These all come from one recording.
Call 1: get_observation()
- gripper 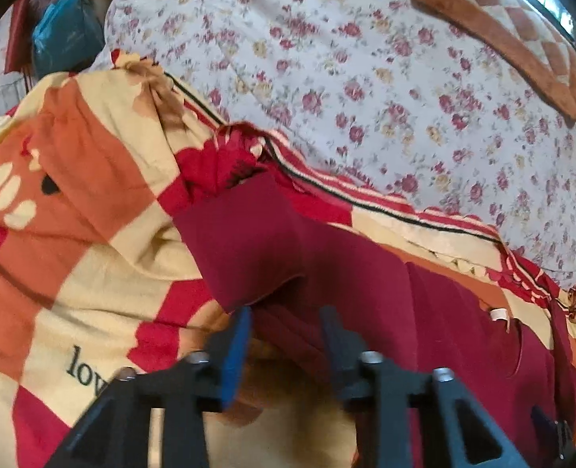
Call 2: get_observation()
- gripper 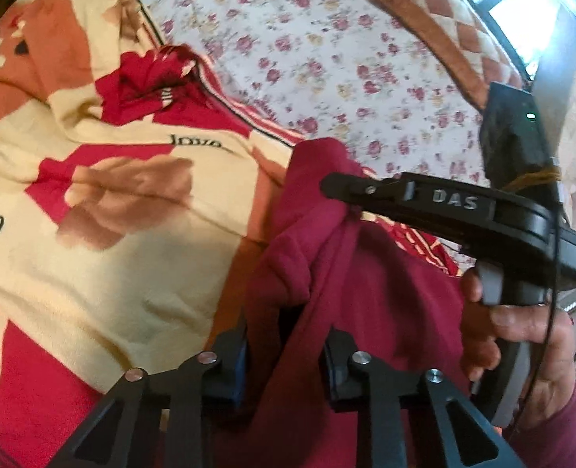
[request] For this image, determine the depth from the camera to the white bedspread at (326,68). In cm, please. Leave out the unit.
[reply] 30.9
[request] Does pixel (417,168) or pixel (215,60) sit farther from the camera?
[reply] pixel (417,168)
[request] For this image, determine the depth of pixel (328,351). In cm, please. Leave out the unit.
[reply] 8.3
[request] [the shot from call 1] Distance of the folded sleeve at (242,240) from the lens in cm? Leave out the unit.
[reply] 18.3
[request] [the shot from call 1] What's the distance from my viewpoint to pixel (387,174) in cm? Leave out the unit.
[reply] 28.9
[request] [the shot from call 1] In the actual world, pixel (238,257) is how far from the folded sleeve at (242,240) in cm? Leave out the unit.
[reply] 1.5
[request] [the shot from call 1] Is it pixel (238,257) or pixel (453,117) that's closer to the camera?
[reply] pixel (238,257)
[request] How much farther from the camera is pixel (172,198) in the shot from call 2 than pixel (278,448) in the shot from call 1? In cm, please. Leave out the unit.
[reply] 5.1
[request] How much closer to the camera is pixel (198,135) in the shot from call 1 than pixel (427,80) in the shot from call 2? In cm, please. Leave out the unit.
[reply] 7.8
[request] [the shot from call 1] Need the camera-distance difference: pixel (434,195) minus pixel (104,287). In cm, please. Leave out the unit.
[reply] 13.5
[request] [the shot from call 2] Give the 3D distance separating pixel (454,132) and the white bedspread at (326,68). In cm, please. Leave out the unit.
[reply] 27.7
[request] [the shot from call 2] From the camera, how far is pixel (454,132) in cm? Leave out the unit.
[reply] 37.0
